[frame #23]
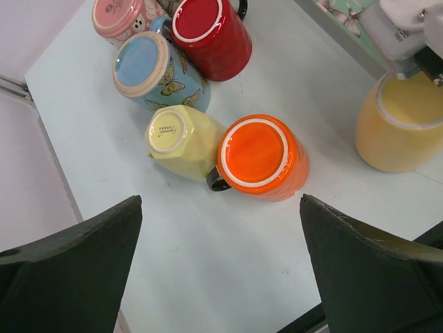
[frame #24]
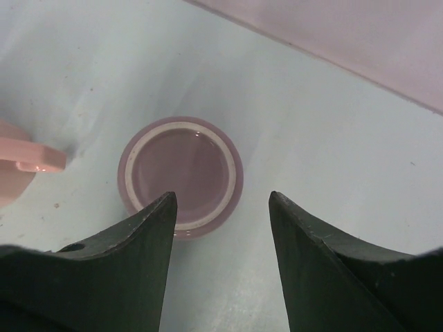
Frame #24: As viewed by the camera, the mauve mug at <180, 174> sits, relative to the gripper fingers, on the left.
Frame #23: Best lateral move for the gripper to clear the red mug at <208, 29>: right.
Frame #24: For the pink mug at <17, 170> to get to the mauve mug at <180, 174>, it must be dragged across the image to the right.
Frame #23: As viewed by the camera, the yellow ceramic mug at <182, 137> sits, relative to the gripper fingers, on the left.
